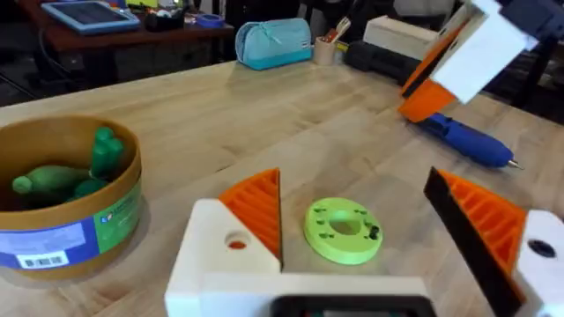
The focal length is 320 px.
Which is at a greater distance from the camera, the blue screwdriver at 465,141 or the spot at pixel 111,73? I think the spot at pixel 111,73.
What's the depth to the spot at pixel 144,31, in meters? It's 1.320 meters away.
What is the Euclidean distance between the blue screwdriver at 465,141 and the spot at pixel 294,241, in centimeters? approx 38.7 centimeters
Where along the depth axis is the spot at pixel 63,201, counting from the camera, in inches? The spot at pixel 63,201 sits about 12.3 inches away.
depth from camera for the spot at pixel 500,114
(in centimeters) Its depth is about 75.1 centimeters.
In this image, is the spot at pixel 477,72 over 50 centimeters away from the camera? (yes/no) No
